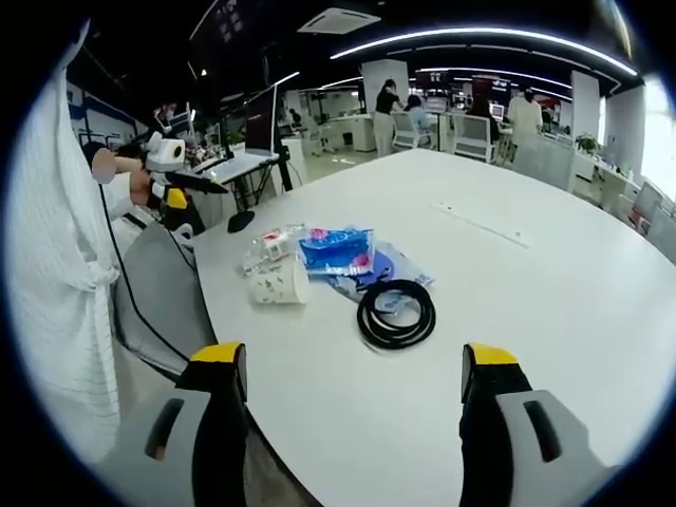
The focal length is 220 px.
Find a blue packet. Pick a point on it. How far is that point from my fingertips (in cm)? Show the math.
Where the fingertips would meet: pixel (367, 338), depth ≈ 12.8 cm
Blue packet: pixel (343, 252), depth ≈ 39.5 cm
Forward = object depth - fingertip depth = 39.5 - 12.8 = 26.7 cm
Right of the fingertips ≈ -2.1 cm
Down from the fingertips ≈ -4.5 cm
Total distance = √(forward² + right² + down²) = √(26.7² + (-2.1)² + (-4.5)²) = 27.2 cm
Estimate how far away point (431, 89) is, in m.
2.78
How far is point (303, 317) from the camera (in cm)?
32.7
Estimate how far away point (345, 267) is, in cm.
38.2
